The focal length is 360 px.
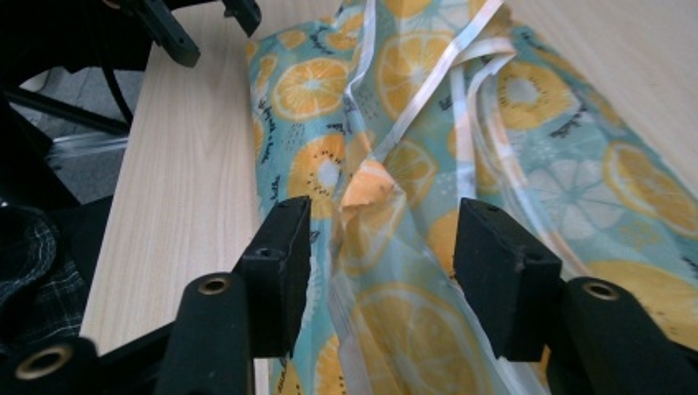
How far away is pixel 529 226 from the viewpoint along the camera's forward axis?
0.534 ft

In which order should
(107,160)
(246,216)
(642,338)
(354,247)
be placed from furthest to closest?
(107,160) → (246,216) → (354,247) → (642,338)

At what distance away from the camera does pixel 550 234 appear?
159 millimetres

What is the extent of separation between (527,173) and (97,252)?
32.3 cm

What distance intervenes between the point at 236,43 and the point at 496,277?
33.6 centimetres

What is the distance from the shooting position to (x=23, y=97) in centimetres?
110.1

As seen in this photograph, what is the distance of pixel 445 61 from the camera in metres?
0.186

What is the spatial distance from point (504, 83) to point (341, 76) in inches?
3.61

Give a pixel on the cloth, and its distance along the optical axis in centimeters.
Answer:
(371, 198), 15.5 centimeters

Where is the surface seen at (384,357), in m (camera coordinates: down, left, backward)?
(0.060, -0.013, -0.134)

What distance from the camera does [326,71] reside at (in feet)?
0.702

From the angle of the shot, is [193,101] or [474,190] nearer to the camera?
[474,190]

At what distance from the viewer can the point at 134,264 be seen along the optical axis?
22.3cm

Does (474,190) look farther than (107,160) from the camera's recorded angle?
No

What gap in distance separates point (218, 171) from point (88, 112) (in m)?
1.256

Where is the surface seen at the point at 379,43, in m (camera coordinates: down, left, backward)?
(-0.088, -0.018, -0.203)

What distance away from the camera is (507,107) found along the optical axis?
192mm

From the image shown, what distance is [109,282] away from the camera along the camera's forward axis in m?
0.219
